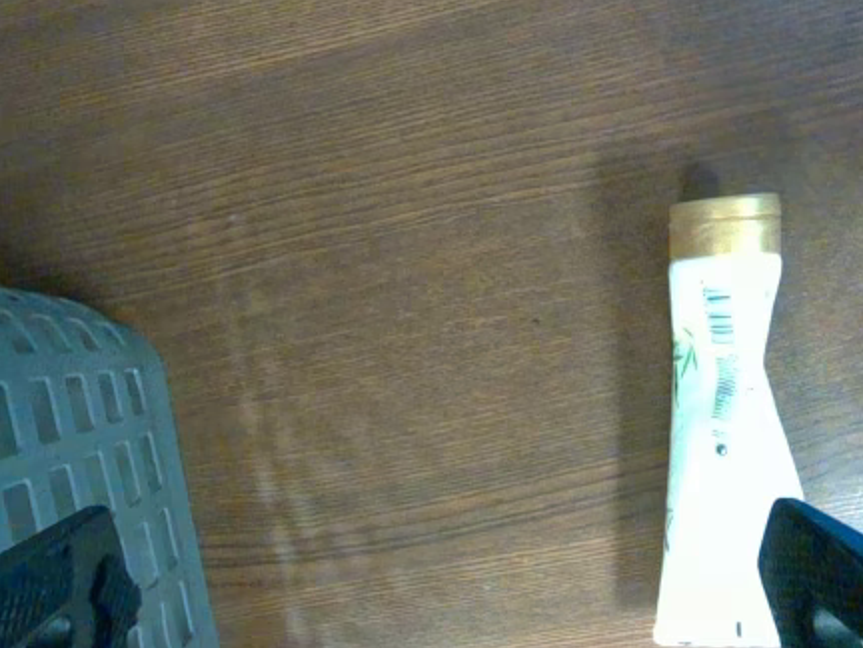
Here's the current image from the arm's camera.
The real-world width of the gold cap is close to 0.025 metres.
Going straight from the gold cap near (x=730, y=225) to the white tube near (x=734, y=471) covers 0.112 metres.
